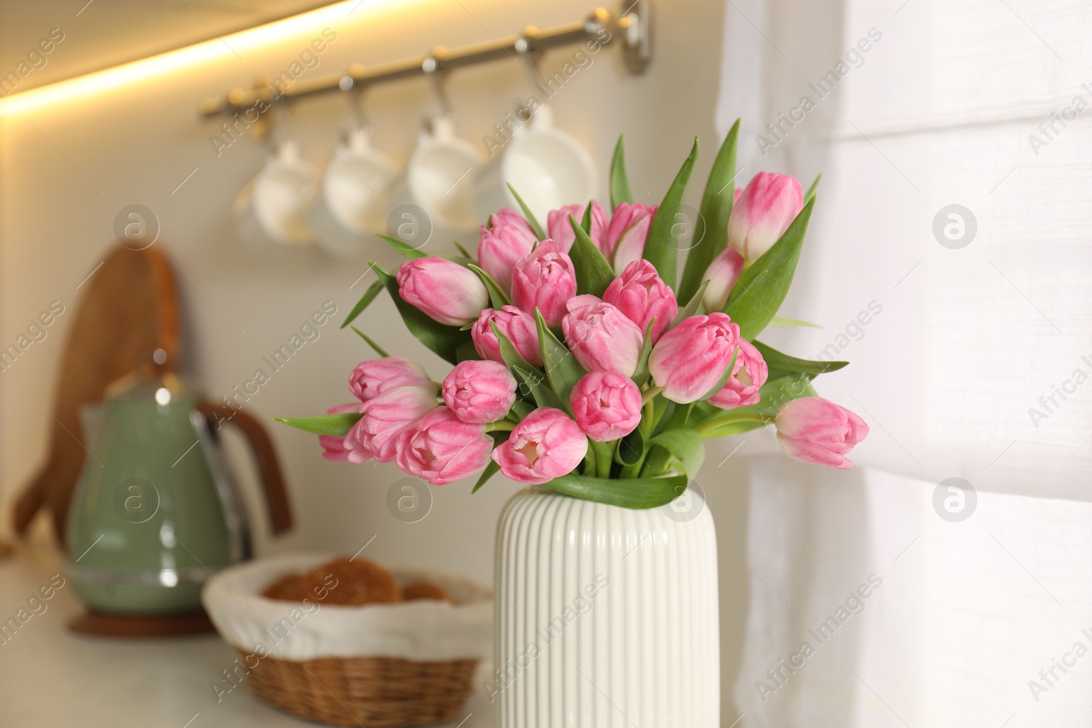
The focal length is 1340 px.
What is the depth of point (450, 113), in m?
1.204
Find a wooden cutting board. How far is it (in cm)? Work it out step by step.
Location: (99, 361)
Edge pixels: (21, 534), (154, 245)
Apparent span = √((154 - 21)² + (534 - 245)²) = 318 px
Physical span ≈ 36.3 cm
Distance from the camera = focal length × physical span / apparent span = 1340 × 36.3 / 318 = 153.0 cm
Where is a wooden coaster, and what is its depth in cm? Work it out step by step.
Location: (141, 624)
Edge pixels: (68, 624), (216, 628)
Apparent span = √((216 - 68)² + (628 - 624)²) = 148 px
Physical span ≈ 13.2 cm
Distance from the camera = focal length × physical span / apparent span = 1340 × 13.2 / 148 = 119.5 cm
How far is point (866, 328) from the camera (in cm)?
92.3
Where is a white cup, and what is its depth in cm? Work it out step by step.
Location: (353, 196)
Edge pixels: (336, 254), (369, 133)
Apparent span = √((369 - 336)² + (254 - 133)²) = 125 px
Physical span ≈ 11.6 cm
Distance from the camera = focal length × physical span / apparent span = 1340 × 11.6 / 125 = 124.4 cm
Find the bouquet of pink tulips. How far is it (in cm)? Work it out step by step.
Location: (596, 348)
Edge pixels: (291, 422), (780, 305)
Apparent span = √((780 - 291)² + (422 - 305)²) = 503 px
Physical span ≈ 30.5 cm
Distance from the camera = focal length × physical span / apparent span = 1340 × 30.5 / 503 = 81.3 cm
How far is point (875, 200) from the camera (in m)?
0.924
